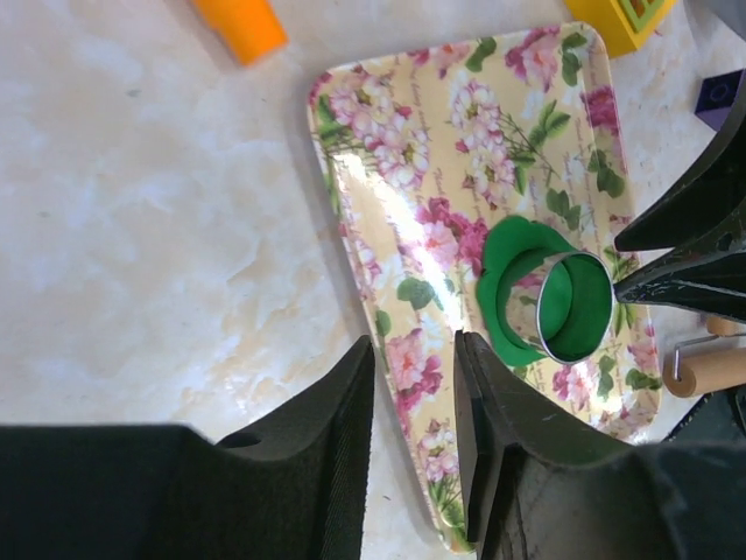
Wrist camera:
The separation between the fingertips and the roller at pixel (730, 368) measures 0.38 meters.
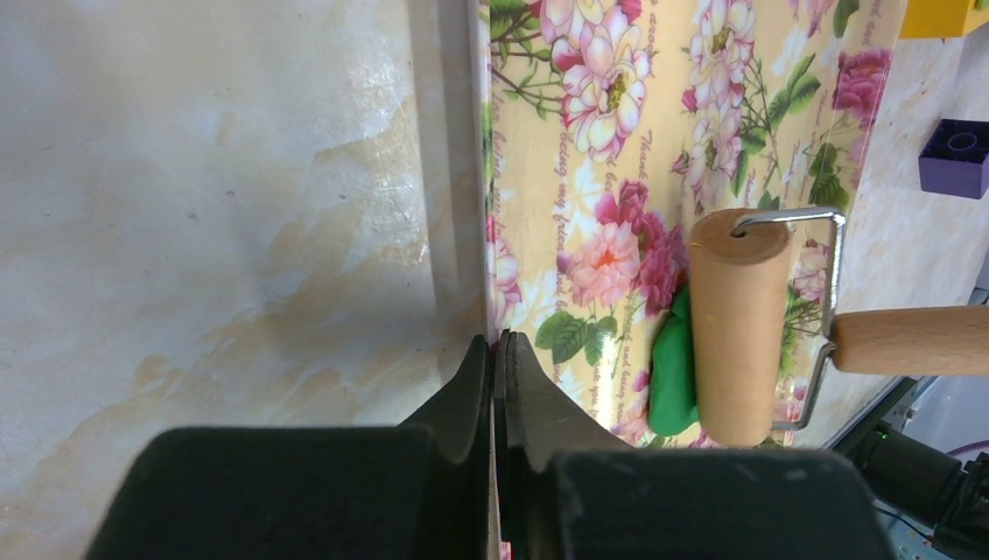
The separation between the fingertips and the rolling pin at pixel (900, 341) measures 0.14 meters.
